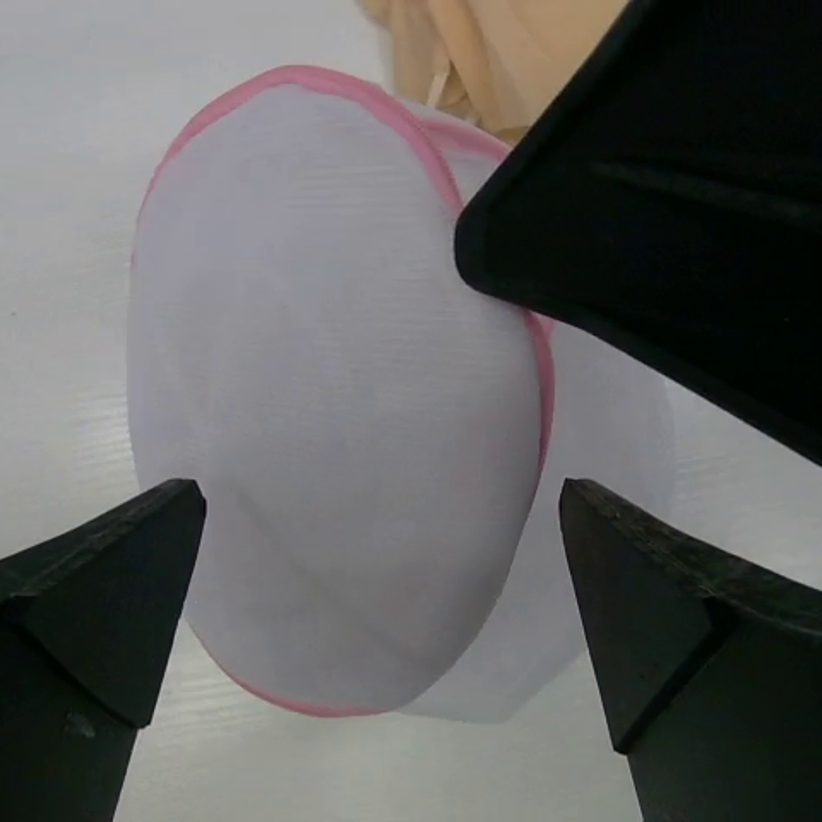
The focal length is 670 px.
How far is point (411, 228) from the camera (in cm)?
12.8
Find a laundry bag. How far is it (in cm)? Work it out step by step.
Pixel: (353, 403)
Edge pixels: (388, 710), (408, 102)
Apparent size = sqrt((408 - 388)^2 + (710 - 102)^2) = 608 px
Real size: about 13.2 cm
Distance from the camera = focal length * real size / apparent size = 670 * 13.2 / 608 = 14.5 cm
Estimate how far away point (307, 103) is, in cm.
13.4
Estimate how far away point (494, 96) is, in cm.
25.8
